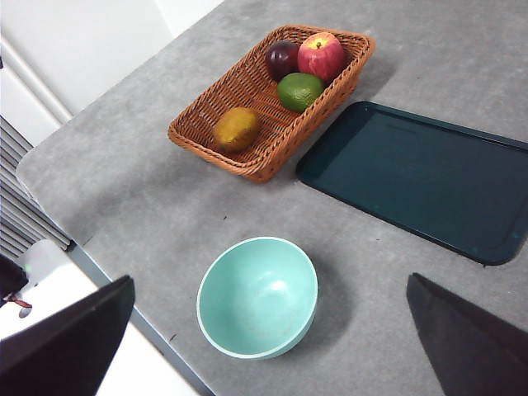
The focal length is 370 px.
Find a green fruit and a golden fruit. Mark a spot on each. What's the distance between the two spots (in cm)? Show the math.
Green fruit: pixel (299, 89), depth ≈ 52.4 cm
Golden fruit: pixel (236, 128), depth ≈ 51.5 cm
Gap across the image ≈ 10.4 cm
Depth gap = 52.4 - 51.5 = 0.9 cm
Distance = √(gap across the image² + depth gap²) = √(10.4² + 0.9²) = 10.4 cm
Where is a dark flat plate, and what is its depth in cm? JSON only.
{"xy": [421, 177], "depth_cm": 44.0}
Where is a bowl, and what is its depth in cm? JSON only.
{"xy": [257, 297], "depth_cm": 39.9}
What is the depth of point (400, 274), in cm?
38.1
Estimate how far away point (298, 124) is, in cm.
47.5
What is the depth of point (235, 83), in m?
0.593
